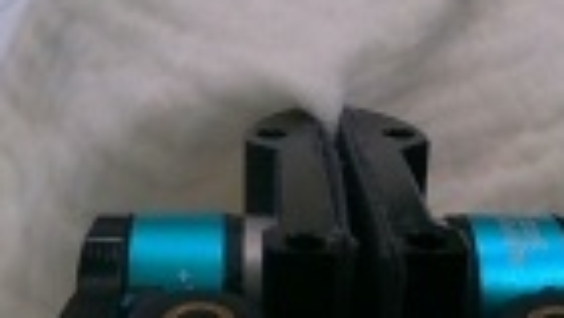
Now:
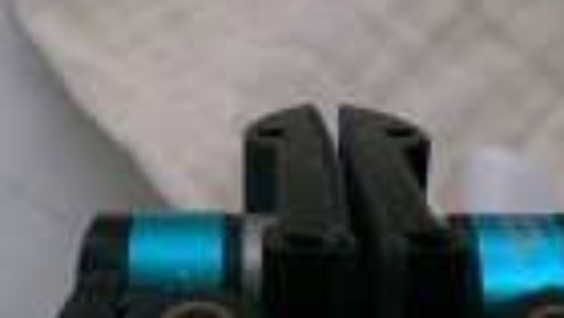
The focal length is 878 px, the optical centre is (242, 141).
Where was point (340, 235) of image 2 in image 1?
on the gripper
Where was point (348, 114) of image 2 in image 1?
on the gripper
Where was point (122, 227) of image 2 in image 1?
on the gripper
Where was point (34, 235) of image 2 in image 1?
out of view
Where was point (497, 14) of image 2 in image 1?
out of view
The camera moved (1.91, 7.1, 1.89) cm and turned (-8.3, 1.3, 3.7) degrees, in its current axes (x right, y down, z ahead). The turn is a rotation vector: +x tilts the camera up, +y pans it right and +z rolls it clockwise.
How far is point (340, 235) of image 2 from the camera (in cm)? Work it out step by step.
In image 1: it moves with the camera, so can't triangulate
Depth ≈ 8.0 cm
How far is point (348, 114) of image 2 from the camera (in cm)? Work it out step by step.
In image 1: it moves with the camera, so can't triangulate
Depth ≈ 10.7 cm
